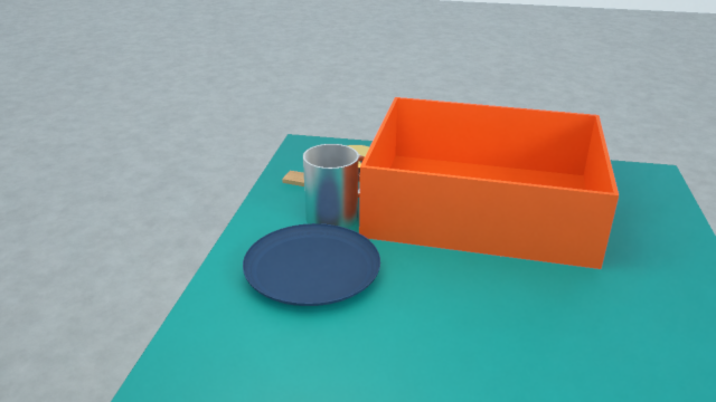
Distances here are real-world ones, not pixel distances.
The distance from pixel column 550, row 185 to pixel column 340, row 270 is 427 mm.
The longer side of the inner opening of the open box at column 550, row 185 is 333 mm.
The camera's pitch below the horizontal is 30°.
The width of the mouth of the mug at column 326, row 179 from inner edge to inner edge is 78 mm.
